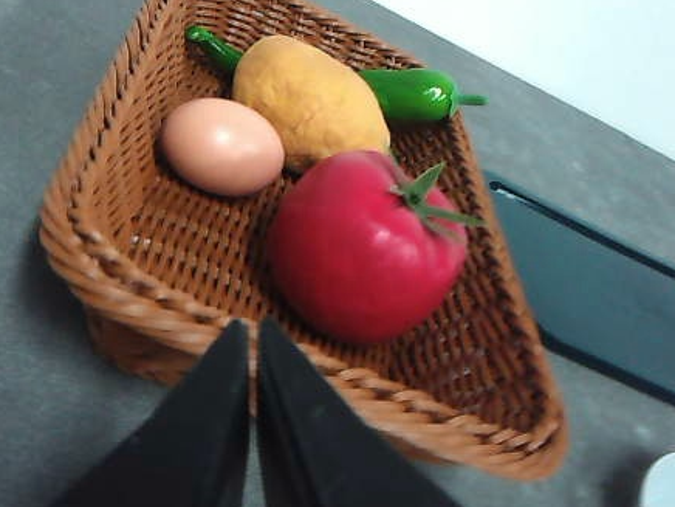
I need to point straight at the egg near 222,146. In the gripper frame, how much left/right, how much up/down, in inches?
0.6 in to the left / 1.1 in down
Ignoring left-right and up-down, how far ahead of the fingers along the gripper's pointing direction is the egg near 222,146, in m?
0.190 m
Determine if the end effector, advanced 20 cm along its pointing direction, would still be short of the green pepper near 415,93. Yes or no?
yes
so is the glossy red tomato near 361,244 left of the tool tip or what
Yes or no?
no
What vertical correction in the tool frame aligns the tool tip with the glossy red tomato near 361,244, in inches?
1.8 in down
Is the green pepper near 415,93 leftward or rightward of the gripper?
right
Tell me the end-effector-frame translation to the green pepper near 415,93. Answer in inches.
3.7 in to the right / 1.2 in down / 11.5 in forward
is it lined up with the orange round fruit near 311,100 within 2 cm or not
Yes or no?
no
